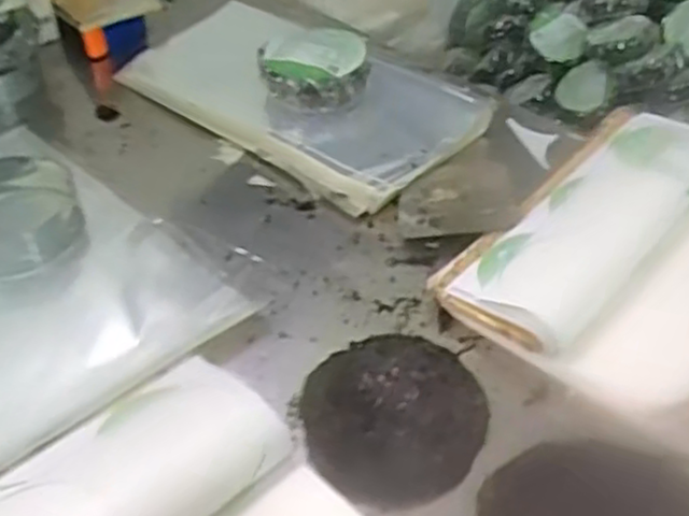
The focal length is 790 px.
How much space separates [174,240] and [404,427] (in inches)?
16.42

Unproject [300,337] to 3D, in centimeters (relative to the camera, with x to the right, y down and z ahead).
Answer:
(-5.1, 9.3, 92.6)

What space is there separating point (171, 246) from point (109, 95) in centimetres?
48.1

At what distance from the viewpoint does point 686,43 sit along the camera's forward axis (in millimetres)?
1838

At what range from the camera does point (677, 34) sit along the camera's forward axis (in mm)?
1849

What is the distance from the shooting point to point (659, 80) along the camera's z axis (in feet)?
5.832

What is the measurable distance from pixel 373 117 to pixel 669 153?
0.432m

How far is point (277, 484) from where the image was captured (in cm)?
75.8

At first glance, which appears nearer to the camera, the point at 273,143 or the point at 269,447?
the point at 269,447

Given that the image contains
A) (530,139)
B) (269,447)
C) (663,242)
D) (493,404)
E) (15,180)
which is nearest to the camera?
(269,447)

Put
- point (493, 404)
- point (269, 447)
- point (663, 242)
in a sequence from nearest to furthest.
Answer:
point (269, 447), point (493, 404), point (663, 242)

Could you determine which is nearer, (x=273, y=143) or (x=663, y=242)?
(x=663, y=242)

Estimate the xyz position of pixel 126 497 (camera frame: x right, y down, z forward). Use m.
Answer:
(-0.200, 0.220, 0.738)

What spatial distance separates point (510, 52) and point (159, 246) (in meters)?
1.476

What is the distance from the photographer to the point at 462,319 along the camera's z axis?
0.932m

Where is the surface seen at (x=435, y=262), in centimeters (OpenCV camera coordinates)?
(11.9, 0.6, 102.1)

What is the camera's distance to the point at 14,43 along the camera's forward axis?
130.2cm

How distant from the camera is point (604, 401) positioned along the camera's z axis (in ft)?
2.771

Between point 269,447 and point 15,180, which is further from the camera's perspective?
point 15,180

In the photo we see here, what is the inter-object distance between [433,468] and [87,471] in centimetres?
33.1

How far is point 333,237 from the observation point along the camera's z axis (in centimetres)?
105.3

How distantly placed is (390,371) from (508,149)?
521mm

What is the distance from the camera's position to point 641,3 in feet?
6.395
